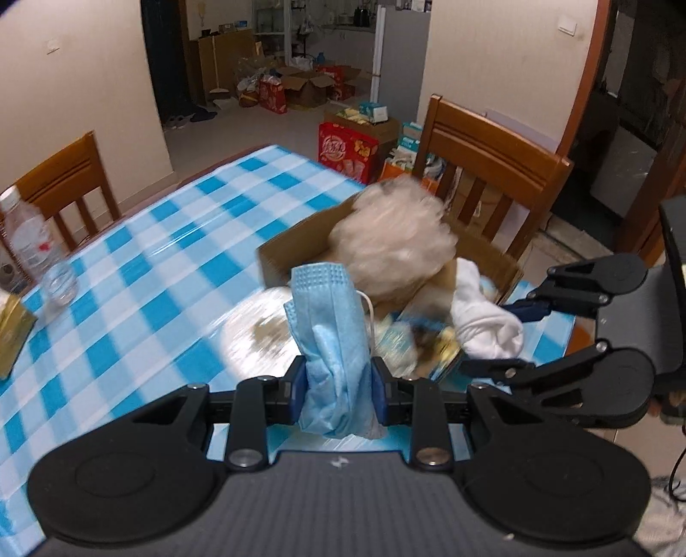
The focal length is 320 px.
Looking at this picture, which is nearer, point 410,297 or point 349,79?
point 410,297

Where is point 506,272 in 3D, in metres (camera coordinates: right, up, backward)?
(0.235, 0.022, -0.406)

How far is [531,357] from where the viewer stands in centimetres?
38.1

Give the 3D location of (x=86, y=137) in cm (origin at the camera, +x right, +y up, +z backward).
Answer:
(-66.8, 39.9, -57.4)

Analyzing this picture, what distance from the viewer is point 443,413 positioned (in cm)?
7.9

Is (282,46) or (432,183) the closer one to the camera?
(432,183)

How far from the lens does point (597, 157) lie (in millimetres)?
1927

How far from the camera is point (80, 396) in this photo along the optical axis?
0.308 m

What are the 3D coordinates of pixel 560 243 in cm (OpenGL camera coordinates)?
(145.9, 29.7, -172.7)

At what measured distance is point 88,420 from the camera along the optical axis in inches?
11.42

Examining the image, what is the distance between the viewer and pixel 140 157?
5.509ft

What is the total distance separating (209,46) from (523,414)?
3.981 metres

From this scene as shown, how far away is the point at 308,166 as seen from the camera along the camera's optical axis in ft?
2.153

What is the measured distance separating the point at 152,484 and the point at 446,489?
0.186ft

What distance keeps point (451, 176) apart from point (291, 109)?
109.12 inches

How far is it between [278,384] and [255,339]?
0.566 ft

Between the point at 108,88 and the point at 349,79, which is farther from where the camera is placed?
the point at 349,79

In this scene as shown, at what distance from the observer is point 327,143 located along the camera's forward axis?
6.192 ft

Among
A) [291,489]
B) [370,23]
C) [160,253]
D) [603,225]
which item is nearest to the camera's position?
[291,489]

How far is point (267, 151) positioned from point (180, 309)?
1.524 feet

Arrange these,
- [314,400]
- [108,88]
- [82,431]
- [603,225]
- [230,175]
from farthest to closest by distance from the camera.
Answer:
[603,225] > [108,88] > [230,175] > [82,431] > [314,400]

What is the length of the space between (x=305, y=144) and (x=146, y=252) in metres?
2.172

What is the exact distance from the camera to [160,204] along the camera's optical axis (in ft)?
1.857
